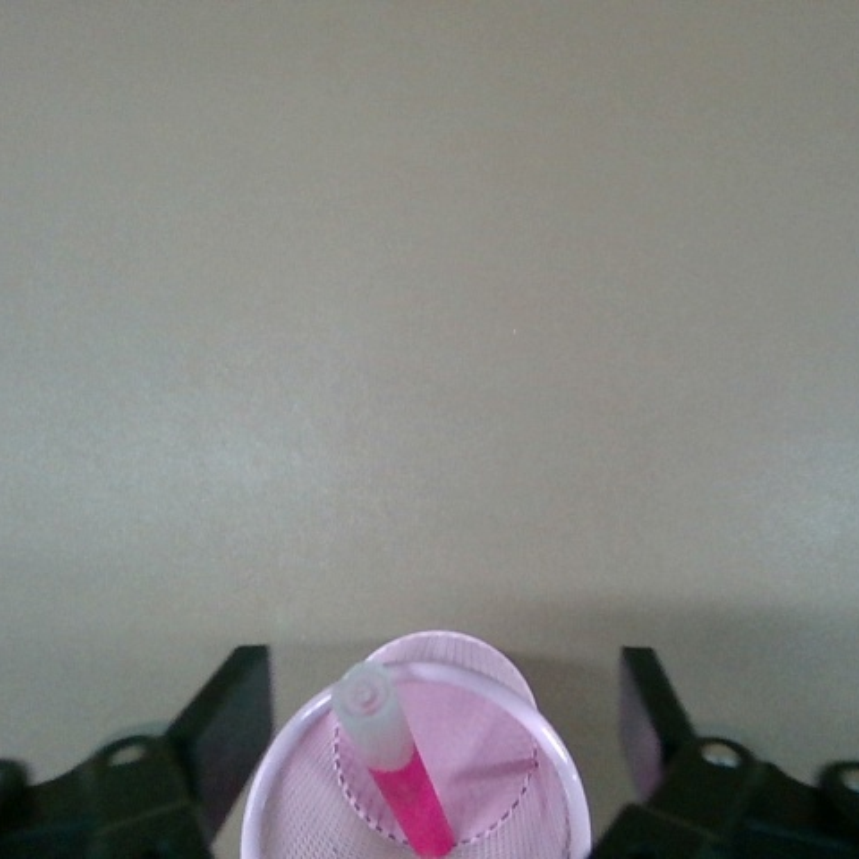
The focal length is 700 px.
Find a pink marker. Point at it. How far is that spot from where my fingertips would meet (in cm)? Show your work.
Where the fingertips would meet: at (444, 699), depth ≈ 16.4 cm
Pink marker: at (365, 702), depth ≈ 16.7 cm
Ahead = object depth - fingertip depth = 16.7 - 16.4 = 0.3 cm
Right of the fingertips ≈ -1.9 cm
Down from the fingertips ≈ 0.2 cm
Distance = sqrt(ahead^2 + right^2 + down^2) = sqrt(0.3^2 + (-1.9)^2 + 0.2^2) = 1.9 cm
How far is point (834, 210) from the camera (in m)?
0.31
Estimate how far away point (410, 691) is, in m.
0.26
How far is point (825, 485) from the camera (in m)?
0.29
